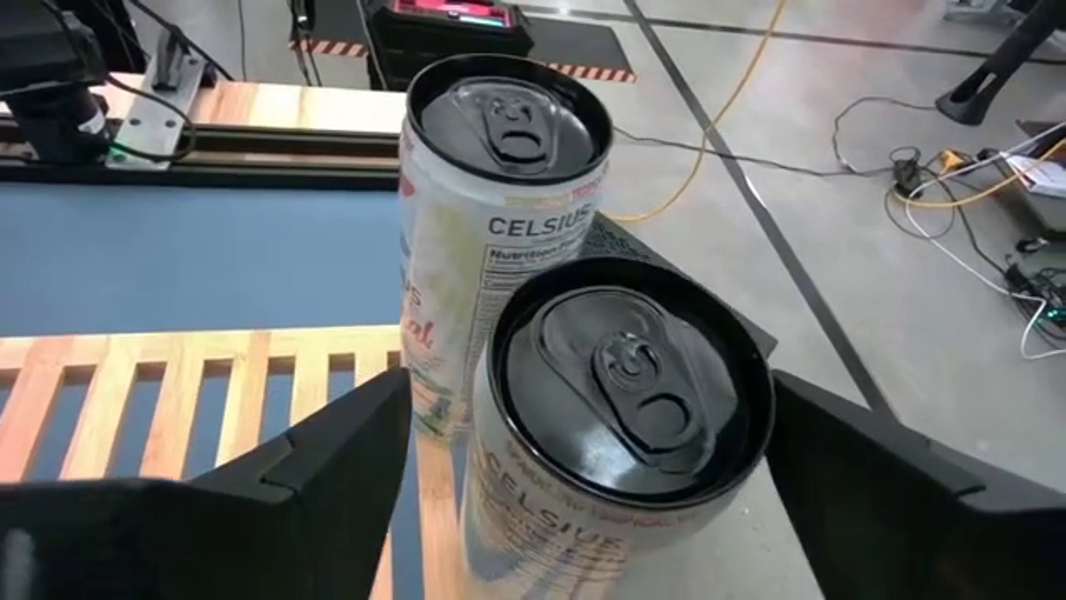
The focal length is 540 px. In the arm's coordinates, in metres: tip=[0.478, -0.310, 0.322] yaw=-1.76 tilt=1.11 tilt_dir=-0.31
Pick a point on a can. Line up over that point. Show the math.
Can: at (505, 139)
Where the gripper would land: (591, 393)
Gap right in the picture ~ -0.023 m
Gap up in the picture ~ 0.062 m
Picture right, in the arm's axes = (cos(yaw), sin(yaw)) = (cos(-1.76), sin(-1.76)) = (-0.188, -0.982)
Picture up, in the arm's axes = (-sin(yaw), cos(yaw)) = (0.982, -0.188)
Move = gap right * picture right + gap up * picture up = -0.023 * (-0.188, -0.982) + 0.062 * (0.982, -0.188) = (0.065, 0.011) m
Goal = tip + move = (0.478, -0.310) + (0.065, 0.011) = (0.543, -0.299) m
Distance to move = sqrt(0.065**2 + 0.011**2) = 0.066 m
Lined up already (within 0.02 m)? 0.066 >= 0.02, so no
